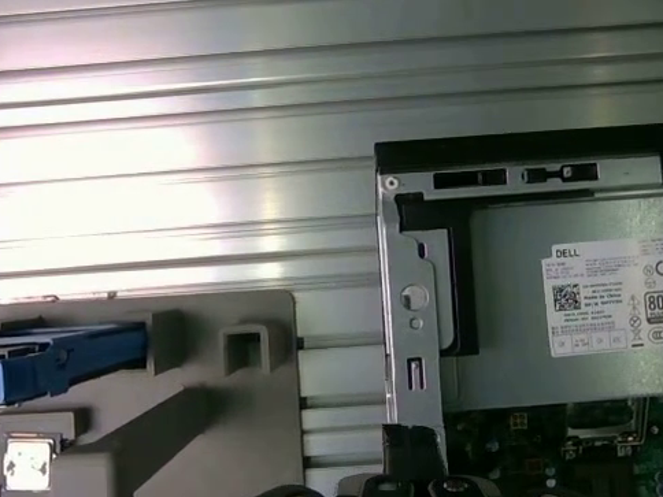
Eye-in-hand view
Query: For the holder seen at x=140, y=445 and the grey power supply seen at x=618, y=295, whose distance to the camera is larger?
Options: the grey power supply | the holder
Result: the holder
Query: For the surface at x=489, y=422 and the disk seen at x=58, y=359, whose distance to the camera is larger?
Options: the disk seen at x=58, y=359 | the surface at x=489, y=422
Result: the surface at x=489, y=422
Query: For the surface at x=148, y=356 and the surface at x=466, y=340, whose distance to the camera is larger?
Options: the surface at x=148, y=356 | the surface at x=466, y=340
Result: the surface at x=148, y=356
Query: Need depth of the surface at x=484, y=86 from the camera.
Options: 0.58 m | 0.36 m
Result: 0.36 m
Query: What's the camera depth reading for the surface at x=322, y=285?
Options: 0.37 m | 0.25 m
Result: 0.37 m
